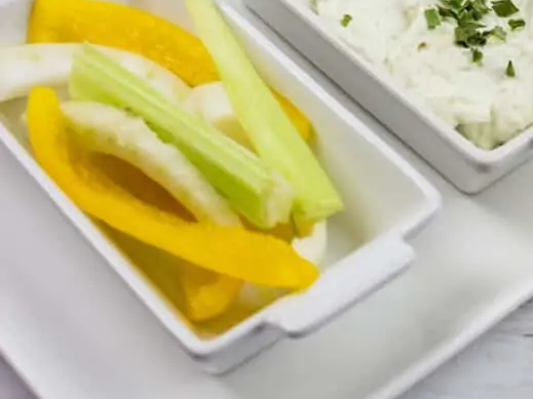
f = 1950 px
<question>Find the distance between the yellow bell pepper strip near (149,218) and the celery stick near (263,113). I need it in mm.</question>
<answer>46</answer>
